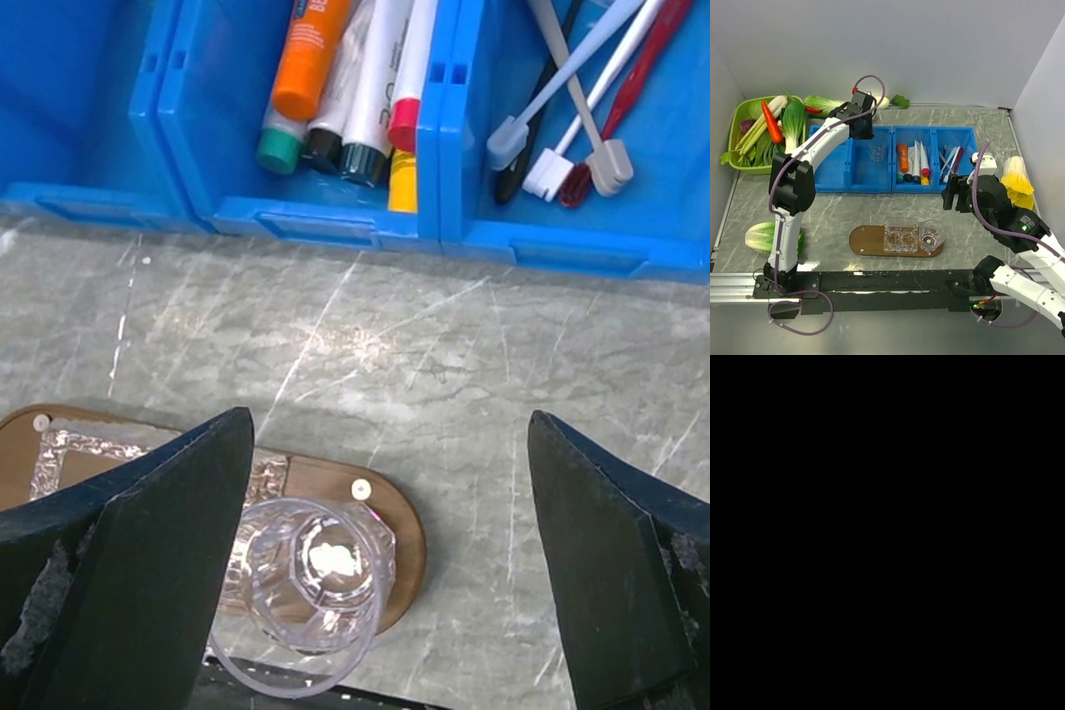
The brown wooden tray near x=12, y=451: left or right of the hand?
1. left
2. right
1
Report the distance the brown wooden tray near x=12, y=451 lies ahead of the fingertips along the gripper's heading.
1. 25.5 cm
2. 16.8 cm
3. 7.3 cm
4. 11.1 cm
4
